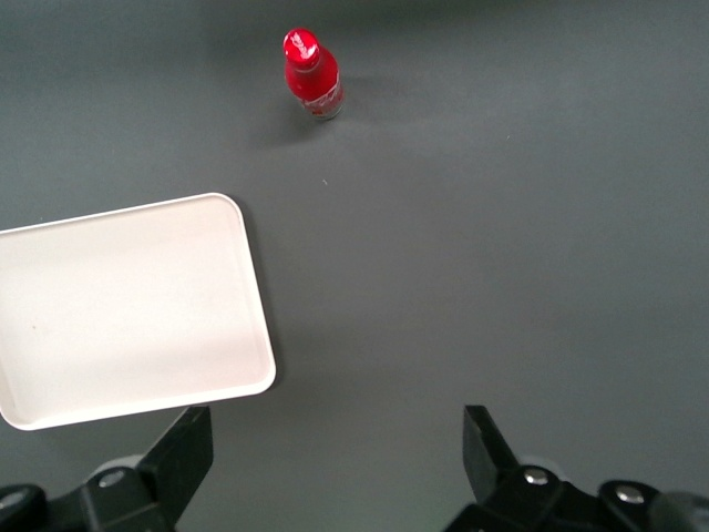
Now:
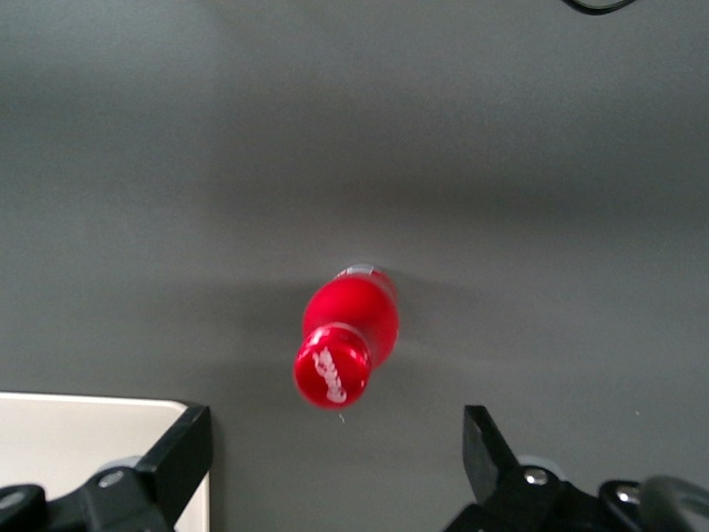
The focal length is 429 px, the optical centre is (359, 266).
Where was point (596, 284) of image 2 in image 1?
[464, 57]
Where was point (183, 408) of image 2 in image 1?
[218, 197]
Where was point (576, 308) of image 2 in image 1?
[455, 76]
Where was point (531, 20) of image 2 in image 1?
out of view
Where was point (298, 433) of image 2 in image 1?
[296, 198]
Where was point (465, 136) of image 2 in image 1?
out of view
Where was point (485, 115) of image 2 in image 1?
out of view
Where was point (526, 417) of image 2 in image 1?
[438, 154]
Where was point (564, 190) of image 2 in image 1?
out of view
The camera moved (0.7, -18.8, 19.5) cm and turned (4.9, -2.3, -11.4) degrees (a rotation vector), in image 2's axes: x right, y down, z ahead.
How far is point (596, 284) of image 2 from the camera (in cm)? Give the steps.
Match in image 1: (464, 57)
Lens distortion: small
With the camera's turn undone = (464, 57) rotated by (-4.9, 2.3, 11.4) degrees = (513, 124)
Disparity in y = 124 - 284 = -160 px
Pixels from centre = 124 - 266 = -142 px
Depth = (focal length * move down - pixels from centre * move ahead) / disparity = (429 * (-18.8) - (-142) * 19.5) / (-160) = (-8065.2 - (-2769)) / (-160) = -5296.2 / (-160) = 33.1 cm
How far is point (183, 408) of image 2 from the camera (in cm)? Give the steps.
Match in image 1: (218, 197)
Lens distortion: small
With the camera's turn undone = (218, 197) rotated by (-4.9, 2.3, 11.4) degrees = (251, 210)
Disparity in y = 210 - 408 = -198 px
Pixels from centre = 210 - 266 = -56 px
Depth = (focal length * move down - pixels from centre * move ahead) / disparity = (429 * (-18.8) - (-56) * 19.5) / (-198) = (-8065.2 - (-1092)) / (-198) = -6973.2 / (-198) = 35.2 cm
